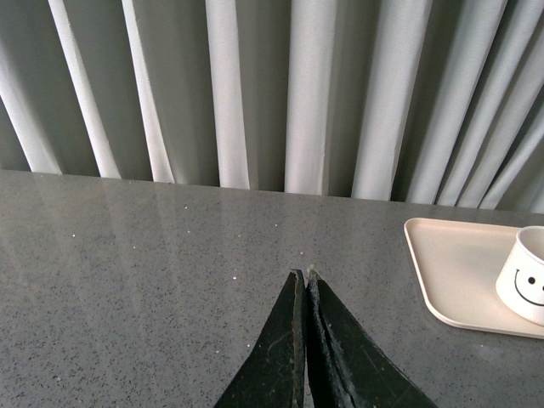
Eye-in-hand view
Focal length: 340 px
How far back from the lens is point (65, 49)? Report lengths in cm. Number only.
54.3
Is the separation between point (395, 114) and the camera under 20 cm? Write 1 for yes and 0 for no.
0
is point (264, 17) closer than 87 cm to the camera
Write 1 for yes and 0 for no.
1
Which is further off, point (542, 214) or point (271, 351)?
point (542, 214)
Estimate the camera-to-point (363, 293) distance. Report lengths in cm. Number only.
43.1
